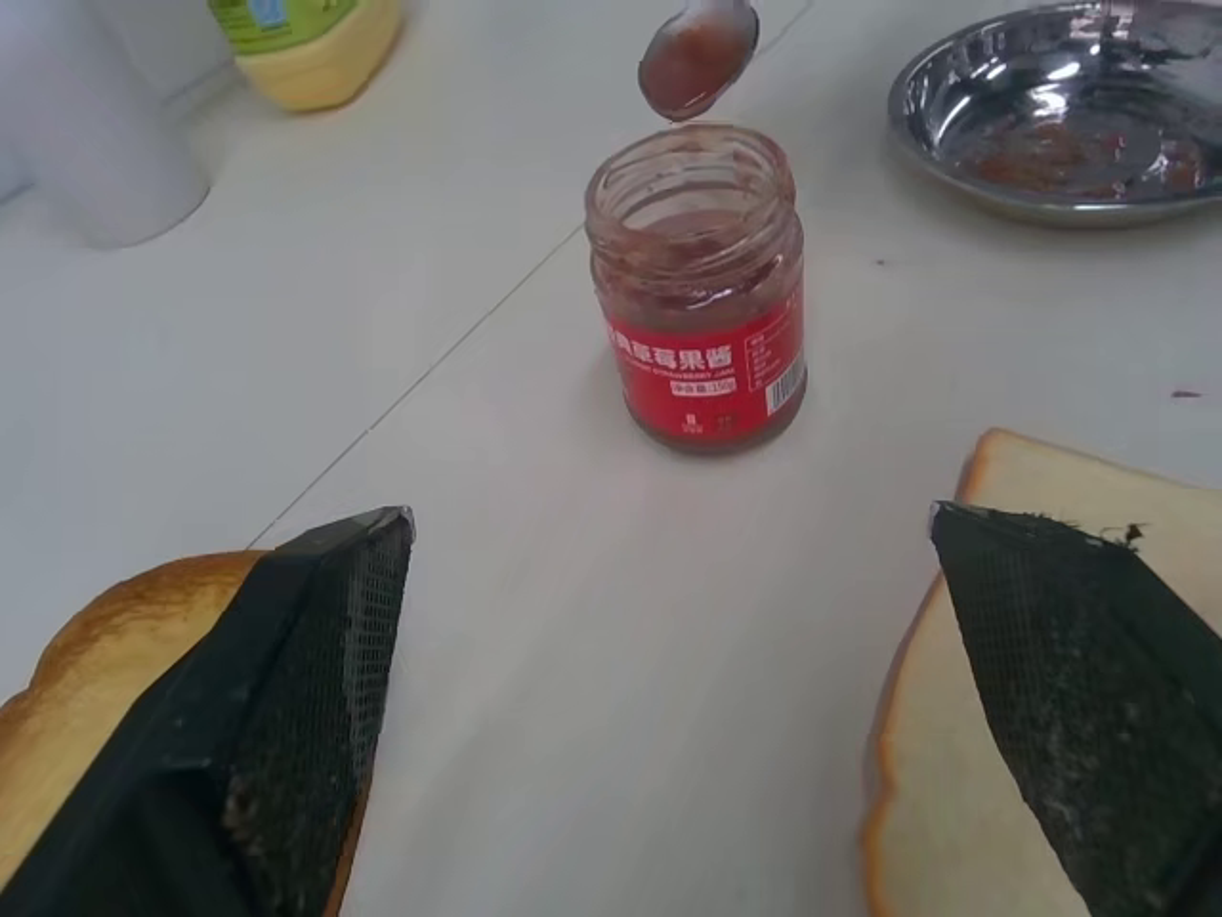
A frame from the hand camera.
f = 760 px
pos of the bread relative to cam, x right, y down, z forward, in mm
66, 74, 142
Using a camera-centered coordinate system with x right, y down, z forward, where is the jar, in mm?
29, -48, 177
